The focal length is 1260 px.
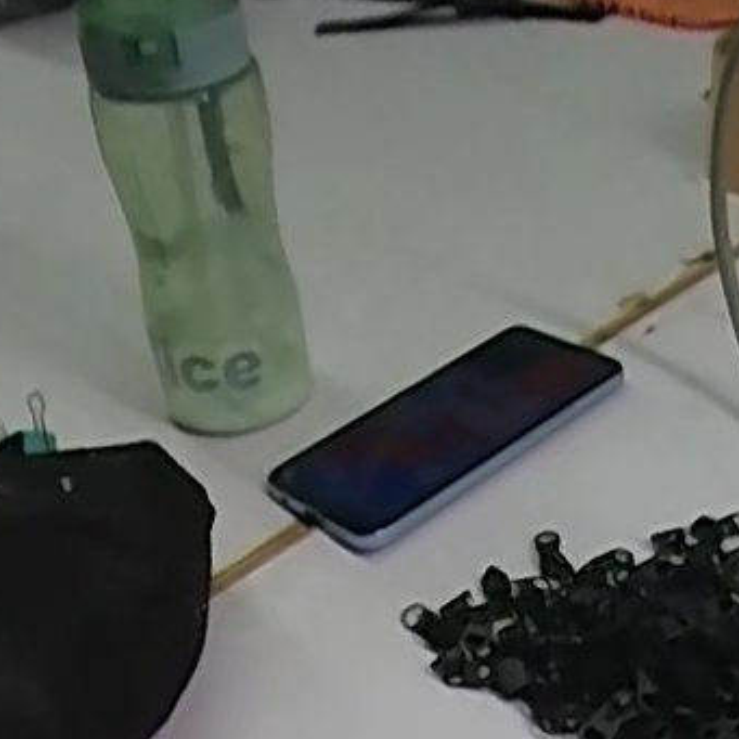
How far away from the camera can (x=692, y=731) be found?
397 mm

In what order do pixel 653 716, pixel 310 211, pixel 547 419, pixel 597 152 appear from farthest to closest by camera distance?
pixel 597 152 > pixel 310 211 > pixel 547 419 > pixel 653 716

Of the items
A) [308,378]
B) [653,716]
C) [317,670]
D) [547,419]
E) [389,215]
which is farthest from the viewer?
[389,215]

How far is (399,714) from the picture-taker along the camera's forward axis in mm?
437

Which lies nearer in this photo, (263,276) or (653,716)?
(653,716)

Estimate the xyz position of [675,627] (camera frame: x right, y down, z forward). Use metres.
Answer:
(0.105, 0.088, 0.422)

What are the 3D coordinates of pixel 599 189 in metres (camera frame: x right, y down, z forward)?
(0.183, -0.144, 1.001)

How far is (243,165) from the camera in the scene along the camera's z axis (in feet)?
1.942

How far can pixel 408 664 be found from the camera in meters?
0.456

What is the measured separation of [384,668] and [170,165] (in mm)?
248

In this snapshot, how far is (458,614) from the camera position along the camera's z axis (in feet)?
1.547

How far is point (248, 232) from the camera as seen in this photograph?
53.6 cm

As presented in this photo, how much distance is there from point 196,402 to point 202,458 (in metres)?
0.026

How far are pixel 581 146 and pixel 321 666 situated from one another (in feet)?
2.031

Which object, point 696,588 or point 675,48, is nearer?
point 696,588

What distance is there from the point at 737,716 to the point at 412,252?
518mm

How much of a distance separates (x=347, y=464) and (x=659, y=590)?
152mm

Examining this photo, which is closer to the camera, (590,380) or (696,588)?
(696,588)

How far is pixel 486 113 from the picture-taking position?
3.193 feet

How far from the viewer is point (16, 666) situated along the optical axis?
36.9cm

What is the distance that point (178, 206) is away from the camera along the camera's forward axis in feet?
2.009

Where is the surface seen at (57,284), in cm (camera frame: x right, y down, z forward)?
(-18.6, -5.0, 76.9)

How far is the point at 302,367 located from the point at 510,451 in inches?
5.32
